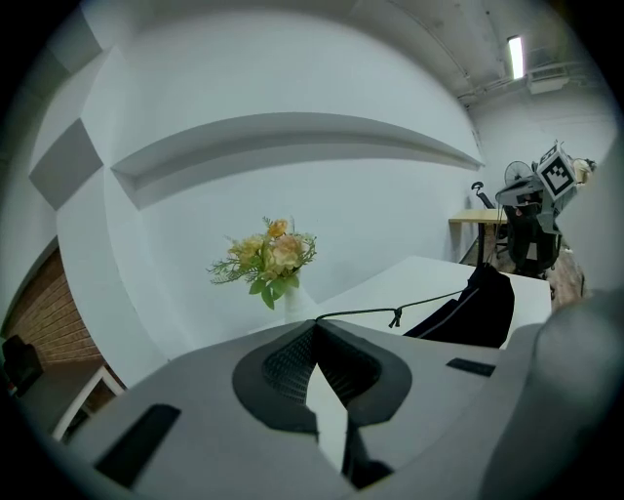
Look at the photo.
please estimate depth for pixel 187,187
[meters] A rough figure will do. roughly 0.46 m
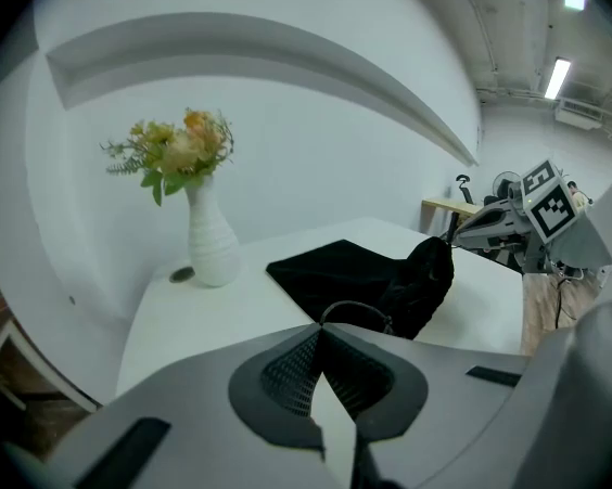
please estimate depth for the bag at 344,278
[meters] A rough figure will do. roughly 0.31 m
